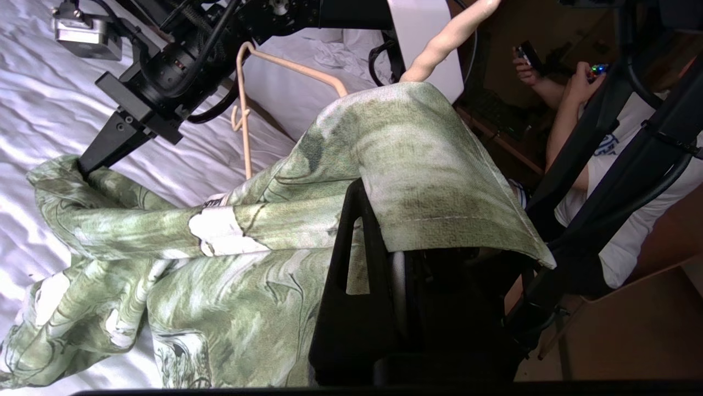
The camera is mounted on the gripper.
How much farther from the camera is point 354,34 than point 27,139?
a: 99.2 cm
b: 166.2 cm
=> a
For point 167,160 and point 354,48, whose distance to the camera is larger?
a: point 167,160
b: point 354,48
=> b
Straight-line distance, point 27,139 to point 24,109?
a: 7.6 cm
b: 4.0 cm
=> a
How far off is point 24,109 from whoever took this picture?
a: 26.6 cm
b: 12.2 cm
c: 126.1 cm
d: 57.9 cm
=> d
